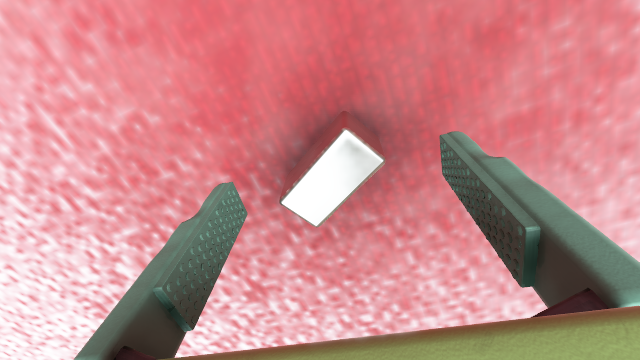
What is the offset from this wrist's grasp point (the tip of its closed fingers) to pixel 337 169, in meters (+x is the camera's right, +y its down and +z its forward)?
(0.002, -0.005, 0.004)

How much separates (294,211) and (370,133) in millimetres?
63

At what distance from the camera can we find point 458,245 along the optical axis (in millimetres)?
213

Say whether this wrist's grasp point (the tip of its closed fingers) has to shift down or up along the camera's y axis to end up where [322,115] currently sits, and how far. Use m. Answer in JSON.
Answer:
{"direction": "up", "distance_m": 0.038}

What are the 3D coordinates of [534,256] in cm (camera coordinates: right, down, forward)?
(5.6, 2.0, 7.5)

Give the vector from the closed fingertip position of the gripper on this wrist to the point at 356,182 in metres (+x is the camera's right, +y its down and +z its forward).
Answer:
(0.012, 0.002, 0.007)

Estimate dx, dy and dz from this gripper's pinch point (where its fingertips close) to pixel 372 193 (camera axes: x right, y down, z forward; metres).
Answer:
(0.028, 0.010, 0.049)

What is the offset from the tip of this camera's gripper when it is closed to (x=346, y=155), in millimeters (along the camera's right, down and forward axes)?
(6, -12, 0)

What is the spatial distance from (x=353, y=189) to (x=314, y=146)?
36mm

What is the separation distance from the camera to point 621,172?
17.8cm

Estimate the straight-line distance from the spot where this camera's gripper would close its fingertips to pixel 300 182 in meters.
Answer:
0.020

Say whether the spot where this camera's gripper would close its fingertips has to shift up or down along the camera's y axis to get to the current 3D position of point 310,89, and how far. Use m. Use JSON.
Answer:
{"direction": "up", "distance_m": 0.051}

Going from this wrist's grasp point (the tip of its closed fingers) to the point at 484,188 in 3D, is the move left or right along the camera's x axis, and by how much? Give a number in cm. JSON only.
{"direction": "right", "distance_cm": 4.6}

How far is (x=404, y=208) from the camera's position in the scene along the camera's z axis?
200mm

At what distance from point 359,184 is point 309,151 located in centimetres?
3.9

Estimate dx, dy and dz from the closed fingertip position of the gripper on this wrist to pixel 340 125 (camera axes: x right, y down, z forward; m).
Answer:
(0.003, -0.027, 0.001)

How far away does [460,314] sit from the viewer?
0.823ft

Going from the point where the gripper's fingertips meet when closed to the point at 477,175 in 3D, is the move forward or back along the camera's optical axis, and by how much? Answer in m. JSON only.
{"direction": "back", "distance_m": 0.049}

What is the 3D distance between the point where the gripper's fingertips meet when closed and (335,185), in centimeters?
0.9

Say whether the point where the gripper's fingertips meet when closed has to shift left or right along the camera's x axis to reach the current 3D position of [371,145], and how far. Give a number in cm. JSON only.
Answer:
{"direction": "right", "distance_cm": 1.9}
